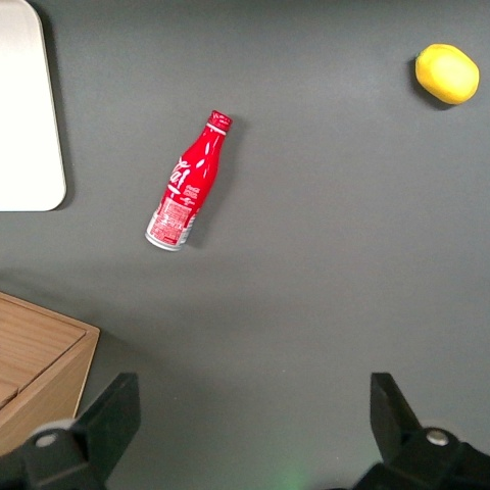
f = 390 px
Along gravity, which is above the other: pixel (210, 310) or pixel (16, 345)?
Pixel (16, 345)
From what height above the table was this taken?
Approximately 53.8 centimeters
